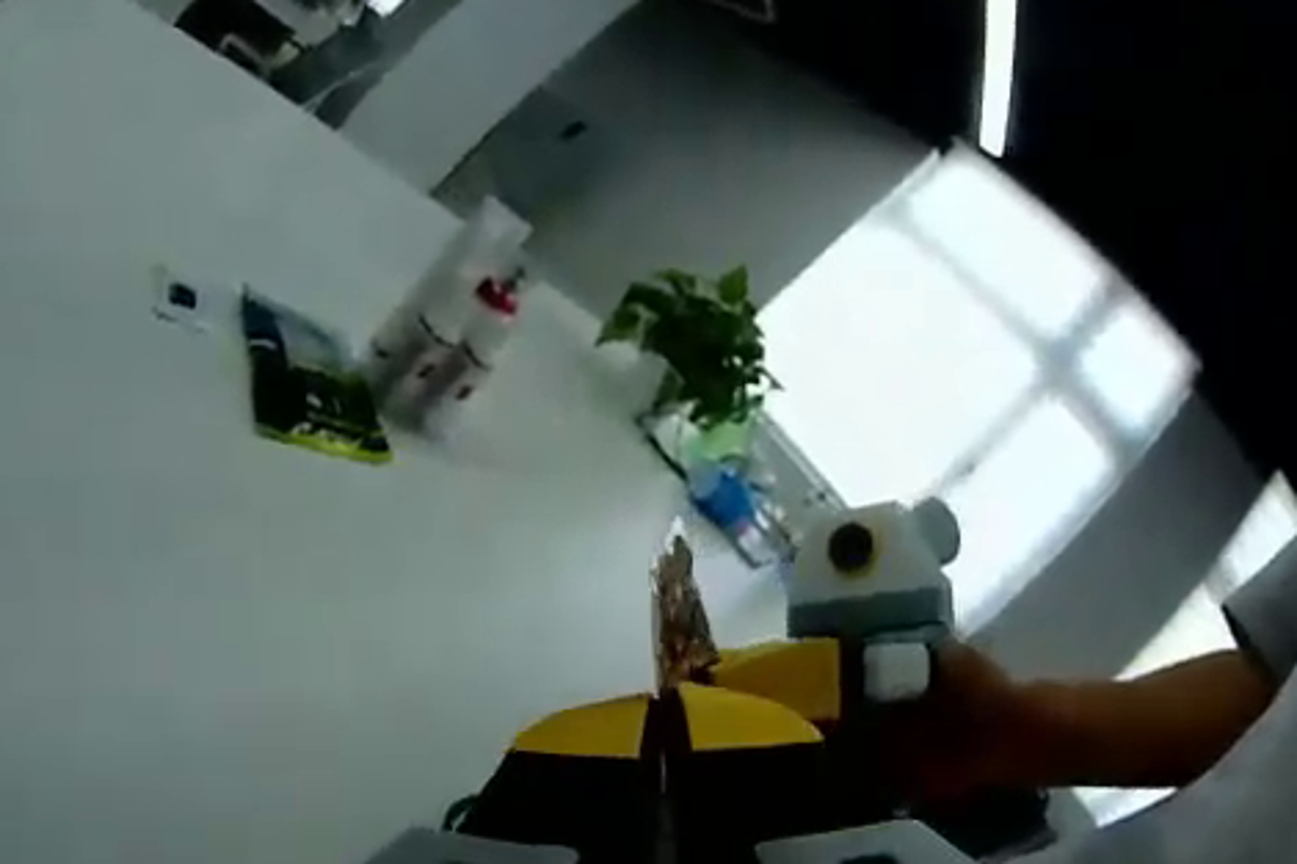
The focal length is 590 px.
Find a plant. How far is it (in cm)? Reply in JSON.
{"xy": [694, 324], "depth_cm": 118.2}
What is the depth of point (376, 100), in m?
2.29
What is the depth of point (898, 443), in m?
2.29
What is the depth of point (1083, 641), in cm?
180.5
